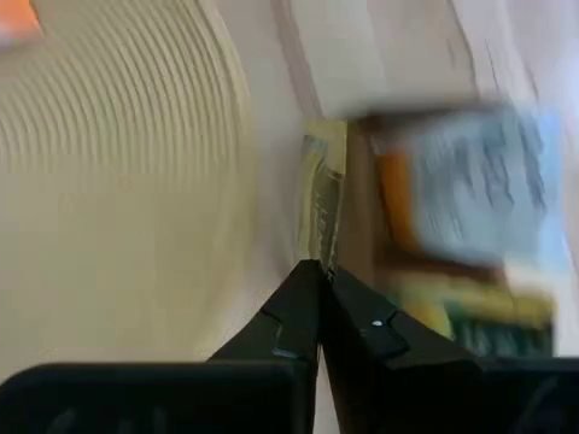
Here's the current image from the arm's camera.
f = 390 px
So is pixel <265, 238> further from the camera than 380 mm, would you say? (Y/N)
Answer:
N
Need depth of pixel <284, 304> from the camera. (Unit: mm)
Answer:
Around 78 mm
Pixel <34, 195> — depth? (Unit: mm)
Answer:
Around 211 mm
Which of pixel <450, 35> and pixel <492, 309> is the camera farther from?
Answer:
Pixel <450, 35>
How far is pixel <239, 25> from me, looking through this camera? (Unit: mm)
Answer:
Around 221 mm
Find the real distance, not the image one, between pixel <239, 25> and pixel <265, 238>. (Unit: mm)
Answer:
Around 122 mm
